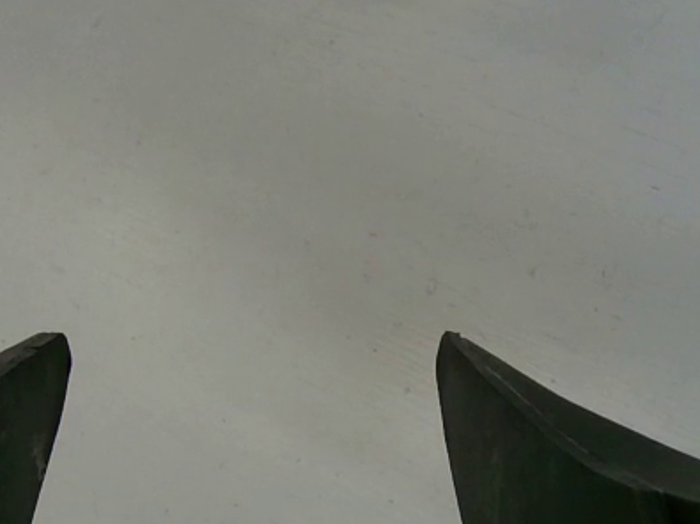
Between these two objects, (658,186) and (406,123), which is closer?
(658,186)

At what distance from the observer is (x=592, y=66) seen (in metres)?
0.357

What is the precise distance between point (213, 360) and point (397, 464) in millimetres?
101

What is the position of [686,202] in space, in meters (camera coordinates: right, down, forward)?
(0.152, -0.027, 0.331)

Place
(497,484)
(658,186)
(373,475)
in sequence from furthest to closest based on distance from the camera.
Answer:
(658,186) > (373,475) > (497,484)

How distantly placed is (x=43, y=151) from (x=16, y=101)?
0.135 ft

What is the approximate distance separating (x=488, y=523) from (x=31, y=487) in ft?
0.271

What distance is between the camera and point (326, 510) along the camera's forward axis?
0.311 meters

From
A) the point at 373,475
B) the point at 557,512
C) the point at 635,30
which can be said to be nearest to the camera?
the point at 557,512

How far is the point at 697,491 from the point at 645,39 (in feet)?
1.090

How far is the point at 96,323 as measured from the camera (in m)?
0.351

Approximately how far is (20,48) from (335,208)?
0.751 feet

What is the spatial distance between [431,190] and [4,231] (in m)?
0.237

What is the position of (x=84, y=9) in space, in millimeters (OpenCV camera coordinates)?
(-163, -155, 411)

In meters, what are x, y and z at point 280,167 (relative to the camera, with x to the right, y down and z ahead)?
(-0.037, -0.049, 0.363)

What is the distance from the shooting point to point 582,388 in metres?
0.313

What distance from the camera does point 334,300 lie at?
339 millimetres

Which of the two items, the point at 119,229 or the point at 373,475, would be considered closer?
the point at 373,475

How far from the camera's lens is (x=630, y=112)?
0.347 meters

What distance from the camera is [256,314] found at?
341mm

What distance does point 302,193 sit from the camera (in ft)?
1.172

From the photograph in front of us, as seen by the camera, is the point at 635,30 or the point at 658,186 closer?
the point at 658,186

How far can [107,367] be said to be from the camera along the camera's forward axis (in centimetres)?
34.3
